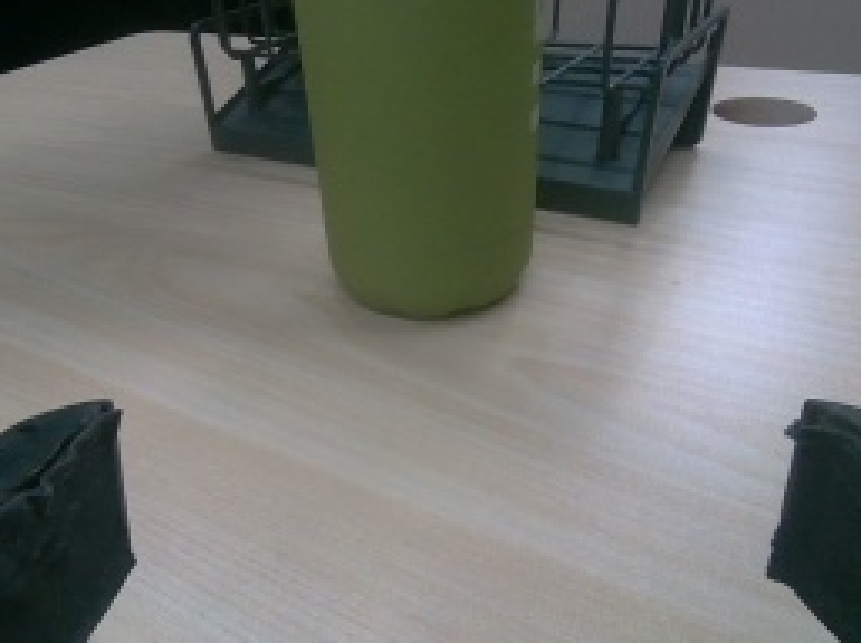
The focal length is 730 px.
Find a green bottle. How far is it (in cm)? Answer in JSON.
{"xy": [420, 41], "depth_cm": 19.2}
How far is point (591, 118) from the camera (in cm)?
31.5
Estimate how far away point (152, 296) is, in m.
0.266
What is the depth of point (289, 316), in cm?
24.8
